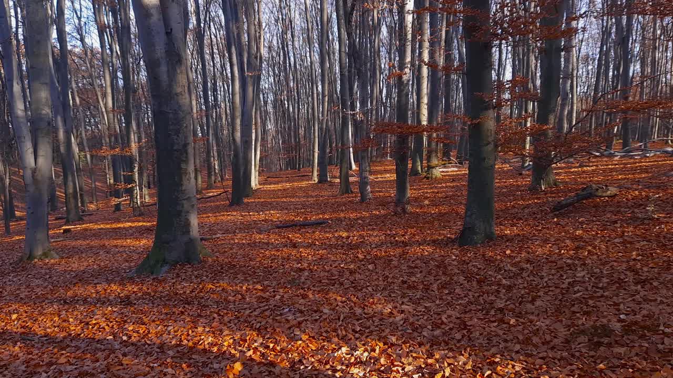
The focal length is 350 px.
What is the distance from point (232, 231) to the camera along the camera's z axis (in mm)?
9836

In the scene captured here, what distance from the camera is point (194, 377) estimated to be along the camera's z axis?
3467 mm

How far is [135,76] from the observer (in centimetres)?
2350

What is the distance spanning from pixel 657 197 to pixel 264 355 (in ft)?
25.1

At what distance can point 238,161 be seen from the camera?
48.0 ft

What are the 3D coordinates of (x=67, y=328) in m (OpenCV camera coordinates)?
(-3.70, 1.92, 4.84)

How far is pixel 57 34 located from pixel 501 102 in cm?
1835

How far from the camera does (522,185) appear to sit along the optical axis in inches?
409

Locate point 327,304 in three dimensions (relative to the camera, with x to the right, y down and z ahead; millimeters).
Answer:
(-118, 1563, 4777)

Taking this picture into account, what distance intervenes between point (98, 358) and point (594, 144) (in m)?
8.73

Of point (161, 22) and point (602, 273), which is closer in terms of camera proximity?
point (602, 273)

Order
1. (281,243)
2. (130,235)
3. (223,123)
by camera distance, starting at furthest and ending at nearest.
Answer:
(223,123) → (130,235) → (281,243)

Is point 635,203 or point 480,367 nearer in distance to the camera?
point 480,367

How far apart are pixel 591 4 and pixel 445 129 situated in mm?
16712

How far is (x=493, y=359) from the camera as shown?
10.9 feet

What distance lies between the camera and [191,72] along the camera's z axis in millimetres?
17375

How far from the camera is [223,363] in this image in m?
3.67

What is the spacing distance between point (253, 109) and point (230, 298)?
43.0ft

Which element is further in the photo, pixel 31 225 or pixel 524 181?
pixel 524 181

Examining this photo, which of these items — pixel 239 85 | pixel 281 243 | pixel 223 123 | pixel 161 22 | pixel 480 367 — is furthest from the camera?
pixel 223 123

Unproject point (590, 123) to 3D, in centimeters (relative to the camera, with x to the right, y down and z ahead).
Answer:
(1638, -426, 2277)

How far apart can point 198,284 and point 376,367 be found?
12.1 ft

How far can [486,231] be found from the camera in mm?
6254
